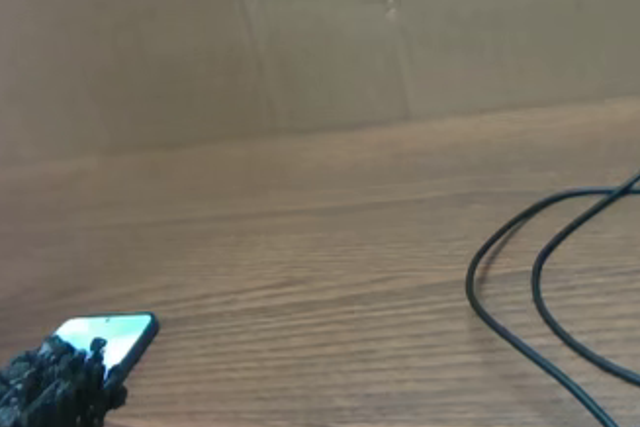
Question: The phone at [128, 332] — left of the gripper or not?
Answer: Yes

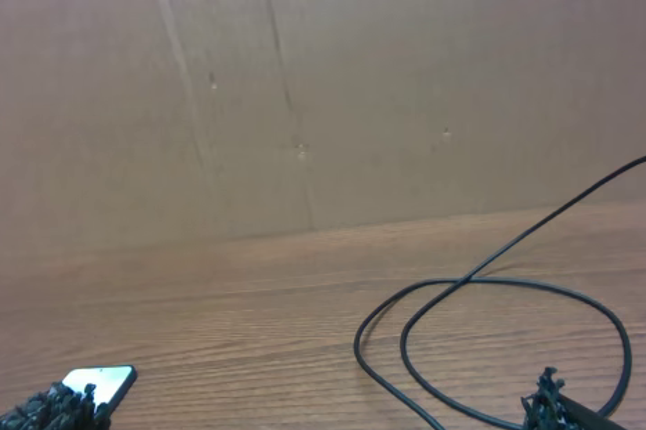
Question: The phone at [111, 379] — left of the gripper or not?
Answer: Yes

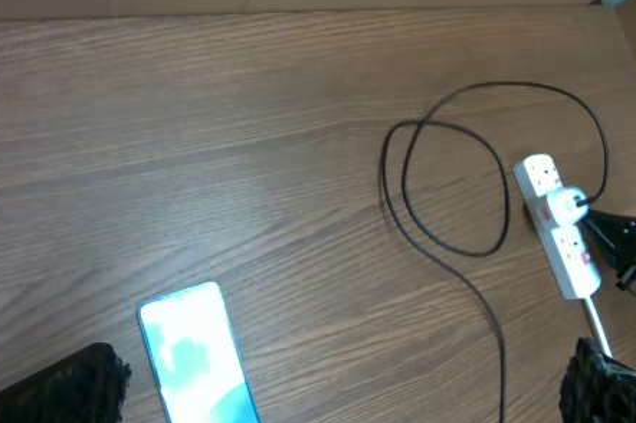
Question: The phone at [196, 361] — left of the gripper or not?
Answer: Yes

